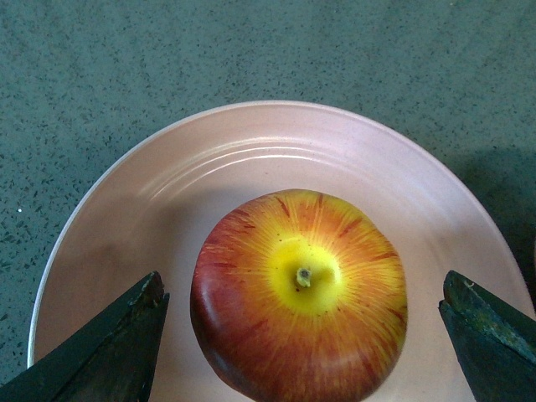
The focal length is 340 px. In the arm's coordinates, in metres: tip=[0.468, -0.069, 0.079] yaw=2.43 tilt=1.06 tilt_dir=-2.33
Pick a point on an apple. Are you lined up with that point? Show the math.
Apple: at (298, 301)
Where the gripper would land if lowered straight down: (297, 276)
Offset right in the image ≈ -0.001 m
Offset up in the image ≈ -0.011 m
Image right, in the arm's axes = (cos(yaw), sin(yaw)) = (cos(2.43), sin(2.43)) = (-0.757, 0.653)
Image up, in the arm's axes = (-sin(yaw), cos(yaw)) = (-0.653, -0.757)
Move = offset right · image right + offset up · image up = -0.001 · (-0.757, 0.653) + (-0.011) · (-0.653, -0.757) = (0.008, 0.008) m
Target = tip + move = (0.468, -0.069) + (0.008, 0.008) = (0.476, -0.061) m
Length of the move = √(0.008² + 0.008²) = 0.011 m
Lined up (within 0.02 m)? 0.011 < 0.02, so yes
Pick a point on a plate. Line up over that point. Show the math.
Plate: at (146, 218)
Where the gripper would land if lowered straight down: (297, 276)
Offset right in the image ≈ -0.061 m
Offset up in the image ≈ 0.039 m
Image right, in the arm's axes = (cos(yaw), sin(yaw)) = (cos(2.43), sin(2.43)) = (-0.757, 0.653)
Image up, in the arm's axes = (-sin(yaw), cos(yaw)) = (-0.653, -0.757)
Move = offset right · image right + offset up · image up = -0.061 · (-0.757, 0.653) + 0.039 · (-0.653, -0.757) = (0.021, -0.069) m
Target = tip + move = (0.468, -0.069) + (0.021, -0.069) = (0.489, -0.138) m
Length of the move = √(0.021² + (-0.069)²) = 0.072 m
Lined up to begin with (within 0.02 m)? 0.072 ≥ 0.02, so no
